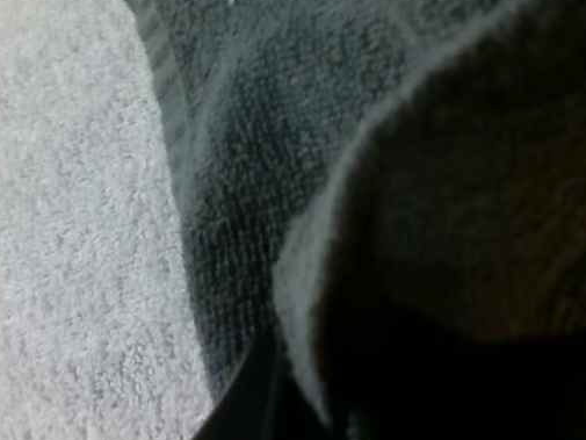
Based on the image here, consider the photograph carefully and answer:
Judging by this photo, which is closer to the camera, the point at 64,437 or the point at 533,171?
the point at 533,171

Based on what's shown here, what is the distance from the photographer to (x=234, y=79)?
0.523 ft

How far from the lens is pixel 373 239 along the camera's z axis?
0.123m

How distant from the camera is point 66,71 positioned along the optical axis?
0.197 meters

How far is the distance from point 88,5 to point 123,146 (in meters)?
0.043

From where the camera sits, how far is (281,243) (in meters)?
0.141

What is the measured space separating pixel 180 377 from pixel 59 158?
0.072 meters

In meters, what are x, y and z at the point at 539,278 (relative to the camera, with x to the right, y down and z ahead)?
(0.041, 0.010, 0.121)

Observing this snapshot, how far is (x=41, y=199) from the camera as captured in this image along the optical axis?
19.6 centimetres

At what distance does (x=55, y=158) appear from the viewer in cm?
19.5

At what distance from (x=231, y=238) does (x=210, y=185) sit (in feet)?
0.044

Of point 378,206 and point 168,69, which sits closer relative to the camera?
point 378,206

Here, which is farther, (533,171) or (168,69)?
(168,69)

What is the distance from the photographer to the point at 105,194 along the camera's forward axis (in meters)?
0.185

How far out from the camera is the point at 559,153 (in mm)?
121

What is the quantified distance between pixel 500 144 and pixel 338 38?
0.042 metres

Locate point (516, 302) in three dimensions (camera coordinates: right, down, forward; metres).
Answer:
(0.038, 0.014, 0.120)

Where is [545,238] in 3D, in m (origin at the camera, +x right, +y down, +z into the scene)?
(0.043, 0.003, 0.121)

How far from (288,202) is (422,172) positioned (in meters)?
0.031

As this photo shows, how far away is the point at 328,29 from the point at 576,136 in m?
0.053

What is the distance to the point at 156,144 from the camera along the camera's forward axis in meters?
0.178
